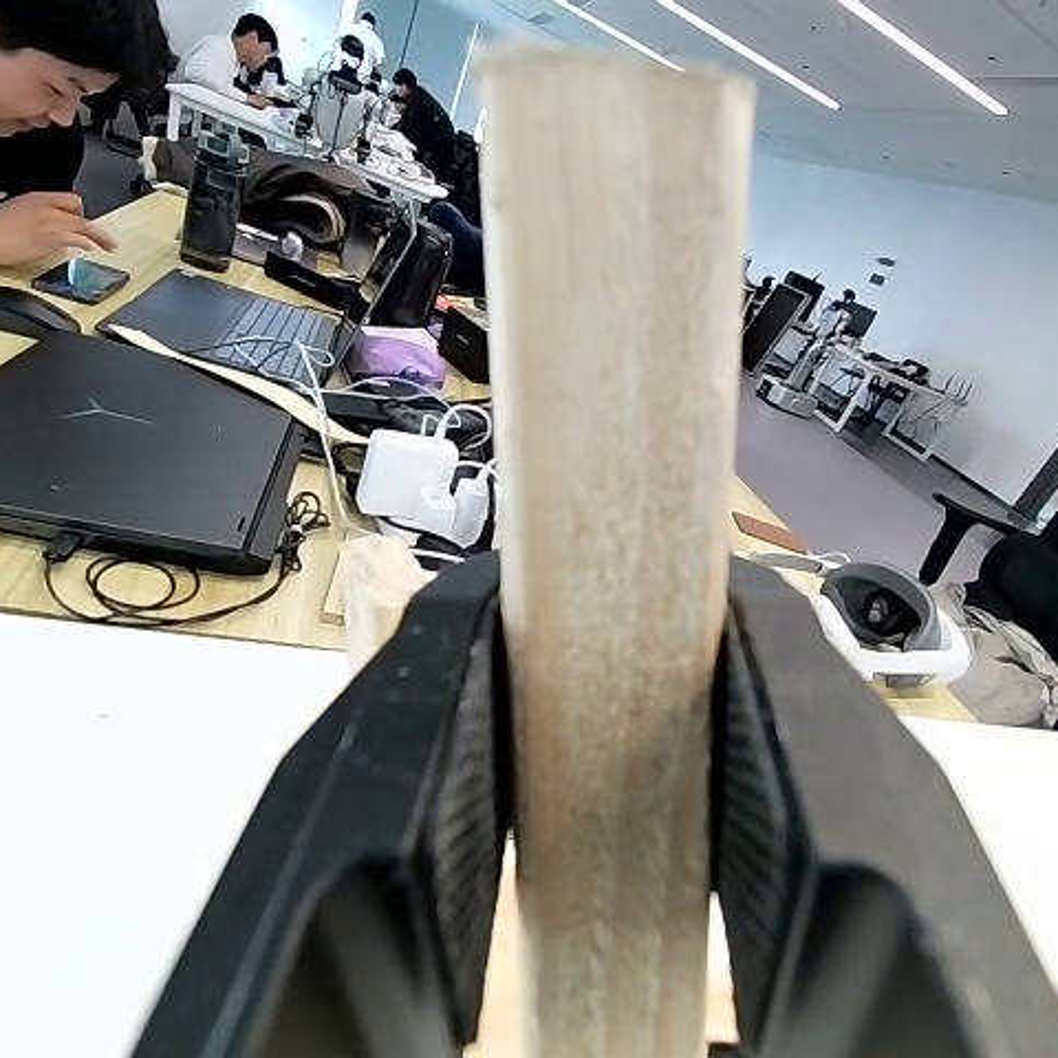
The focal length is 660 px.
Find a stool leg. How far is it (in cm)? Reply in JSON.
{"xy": [616, 329], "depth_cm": 6.4}
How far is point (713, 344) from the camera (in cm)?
6.5
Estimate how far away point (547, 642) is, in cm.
6.9
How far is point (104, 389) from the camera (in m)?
0.626
